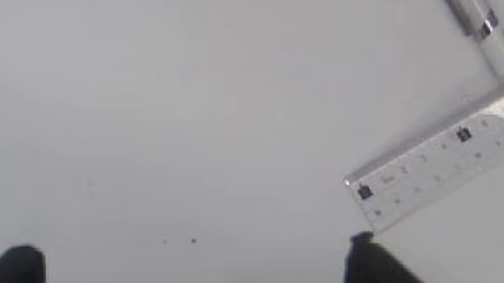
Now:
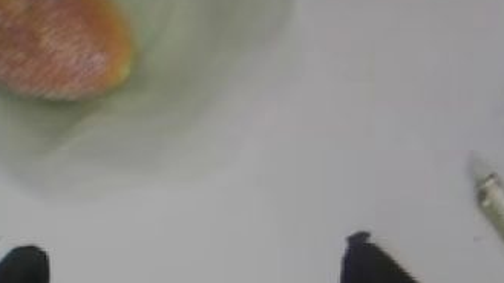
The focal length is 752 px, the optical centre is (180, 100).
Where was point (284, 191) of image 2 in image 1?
out of view
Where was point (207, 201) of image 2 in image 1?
out of view
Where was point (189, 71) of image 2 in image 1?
out of view
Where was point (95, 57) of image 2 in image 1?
out of view
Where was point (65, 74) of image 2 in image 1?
out of view
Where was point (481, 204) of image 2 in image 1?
out of view
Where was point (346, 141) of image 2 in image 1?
out of view
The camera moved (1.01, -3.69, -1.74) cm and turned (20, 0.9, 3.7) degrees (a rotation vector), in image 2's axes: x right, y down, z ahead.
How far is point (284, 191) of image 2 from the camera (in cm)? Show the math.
Same point in image 1: out of view, so can't triangulate
Estimated depth ≈ 37.6 cm
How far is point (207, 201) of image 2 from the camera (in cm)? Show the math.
Same point in image 1: out of view, so can't triangulate
Estimated depth ≈ 37.4 cm
